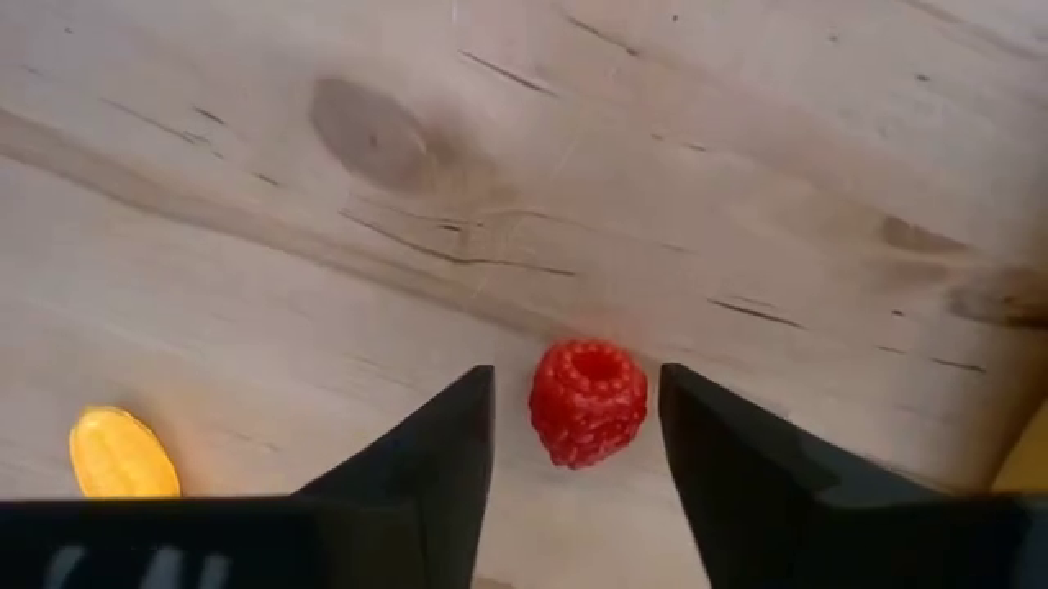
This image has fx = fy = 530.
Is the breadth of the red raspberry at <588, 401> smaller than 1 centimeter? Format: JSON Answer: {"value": false}
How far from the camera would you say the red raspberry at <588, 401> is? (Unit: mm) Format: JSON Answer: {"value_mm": 102}
